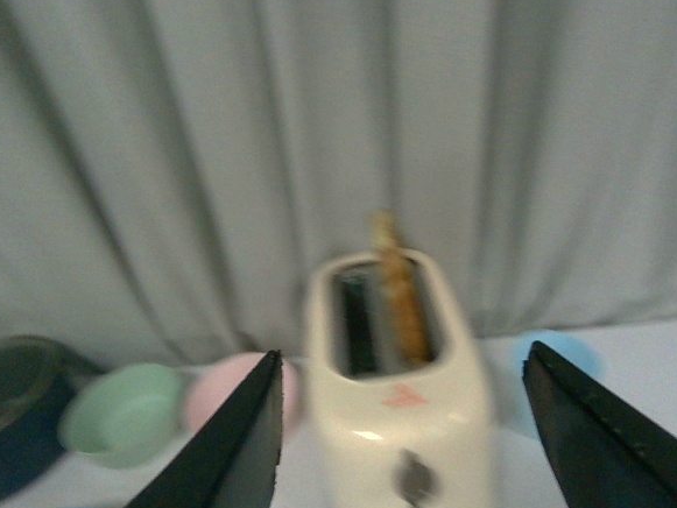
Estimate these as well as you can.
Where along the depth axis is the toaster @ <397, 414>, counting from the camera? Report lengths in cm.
30.0 centimeters
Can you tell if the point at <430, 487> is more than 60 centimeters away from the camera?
No
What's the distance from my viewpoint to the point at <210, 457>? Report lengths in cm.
7.1 centimeters
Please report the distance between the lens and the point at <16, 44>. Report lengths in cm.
36.3 centimeters
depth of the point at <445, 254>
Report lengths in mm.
442 millimeters
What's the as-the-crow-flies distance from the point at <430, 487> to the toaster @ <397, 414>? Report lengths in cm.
4.8 centimeters
